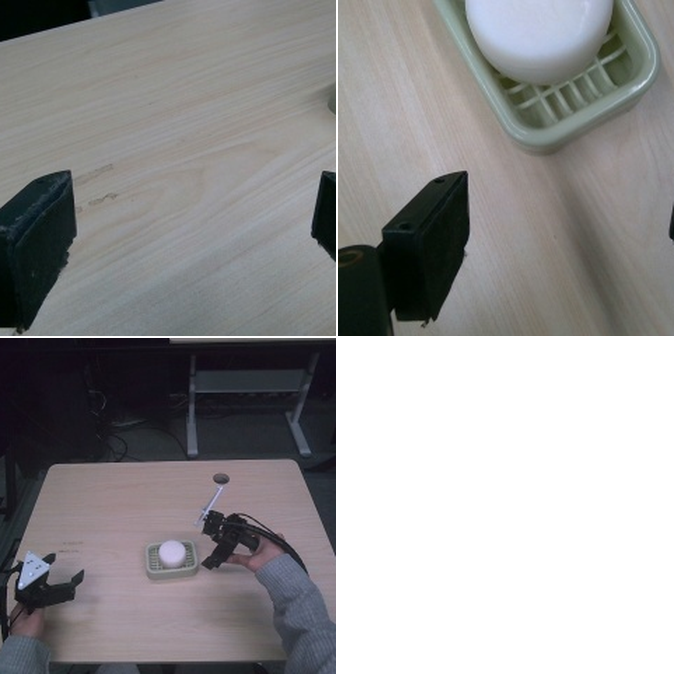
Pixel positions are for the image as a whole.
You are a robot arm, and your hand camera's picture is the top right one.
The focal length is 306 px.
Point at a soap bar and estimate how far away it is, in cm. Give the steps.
Location: (537, 31)
Endpoints: (477, 42), (601, 42)
Apparent size = 601 - 477 = 124 px
True size ~ 5.4 cm
Distance from the camera = focal length * true size / apparent size = 306 * 5.4 / 124 = 13.3 cm
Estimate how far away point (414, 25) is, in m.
0.182
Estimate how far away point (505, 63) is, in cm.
13.3
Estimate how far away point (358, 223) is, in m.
0.180
